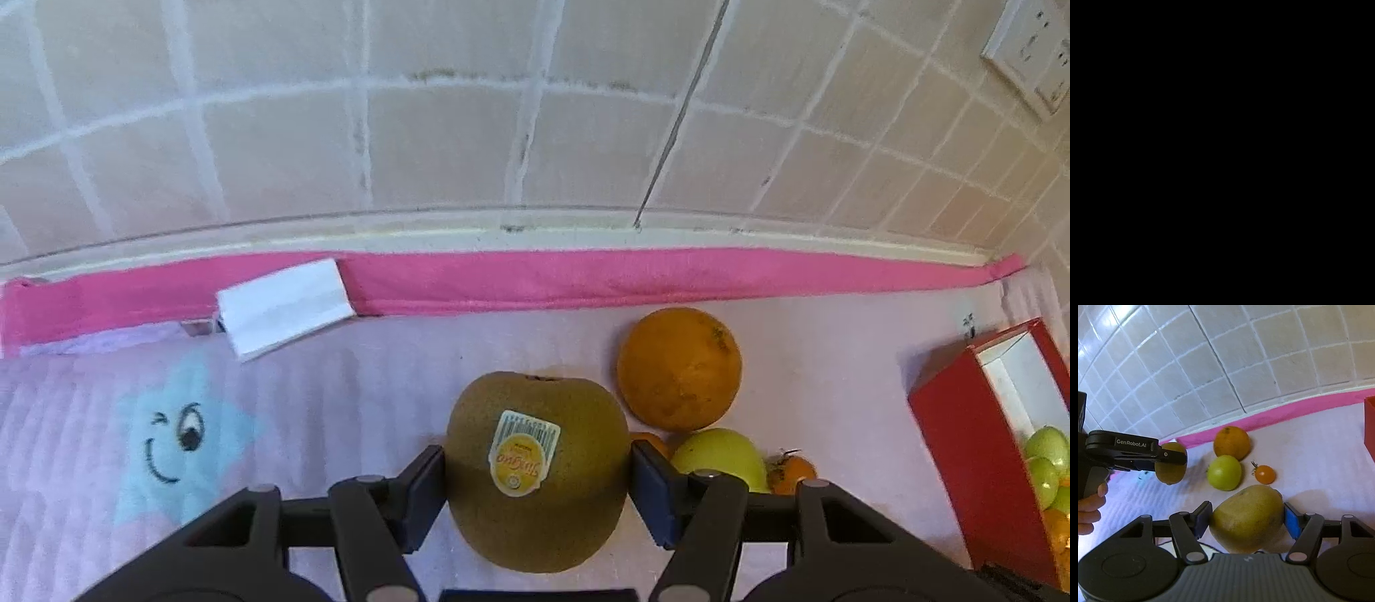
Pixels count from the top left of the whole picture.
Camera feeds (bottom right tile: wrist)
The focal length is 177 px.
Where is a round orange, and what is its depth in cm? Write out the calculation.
Position in the image: (1232, 442)
Edges: (1214, 439), (1251, 446)
Size in the image = sqrt((1251 - 1214)^2 + (446 - 439)^2) = 38 px
Physical size ≈ 5.9 cm
Depth = focal length * physical size / size in the image = 177 * 5.9 / 38 = 27.5 cm
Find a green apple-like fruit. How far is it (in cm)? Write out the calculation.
Position in the image: (1223, 472)
Edges: (1219, 489), (1231, 455)
Size in the image = sqrt((1231 - 1219)^2 + (489 - 455)^2) = 36 px
Physical size ≈ 4.9 cm
Depth = focal length * physical size / size in the image = 177 * 4.9 / 36 = 24.1 cm
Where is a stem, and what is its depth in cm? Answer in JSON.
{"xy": [1254, 465], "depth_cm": 23.1}
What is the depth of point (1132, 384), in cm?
31.2
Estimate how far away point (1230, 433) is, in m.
0.256
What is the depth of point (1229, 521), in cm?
11.3
